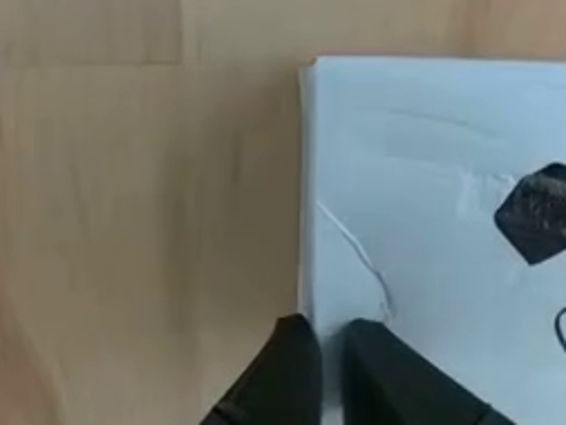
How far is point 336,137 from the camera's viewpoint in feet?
0.330

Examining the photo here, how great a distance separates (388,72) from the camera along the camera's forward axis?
0.100 m

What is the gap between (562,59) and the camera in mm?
111

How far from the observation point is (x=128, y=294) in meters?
0.113

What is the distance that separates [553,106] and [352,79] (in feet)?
0.095

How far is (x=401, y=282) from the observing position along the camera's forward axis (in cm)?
10.5

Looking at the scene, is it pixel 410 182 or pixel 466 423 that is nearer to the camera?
pixel 466 423

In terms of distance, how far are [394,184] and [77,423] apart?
64 millimetres

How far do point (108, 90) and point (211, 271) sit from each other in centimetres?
3.1

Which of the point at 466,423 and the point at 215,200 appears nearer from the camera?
the point at 466,423

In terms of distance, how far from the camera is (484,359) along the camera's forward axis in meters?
0.108

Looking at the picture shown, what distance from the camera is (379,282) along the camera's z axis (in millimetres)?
105

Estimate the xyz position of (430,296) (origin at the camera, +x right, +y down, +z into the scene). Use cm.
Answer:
(2.1, 1.2, 10.6)

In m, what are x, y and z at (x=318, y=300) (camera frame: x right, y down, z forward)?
(0.005, 0.013, 0.104)

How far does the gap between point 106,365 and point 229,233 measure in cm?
2.9

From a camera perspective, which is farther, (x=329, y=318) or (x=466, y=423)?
(x=329, y=318)

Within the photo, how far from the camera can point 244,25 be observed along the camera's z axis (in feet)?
0.348

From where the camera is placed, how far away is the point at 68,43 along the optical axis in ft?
0.343

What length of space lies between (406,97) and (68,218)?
53mm

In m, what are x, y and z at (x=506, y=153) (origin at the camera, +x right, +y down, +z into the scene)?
(0.031, -0.008, 0.103)

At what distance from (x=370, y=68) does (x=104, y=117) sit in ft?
0.128
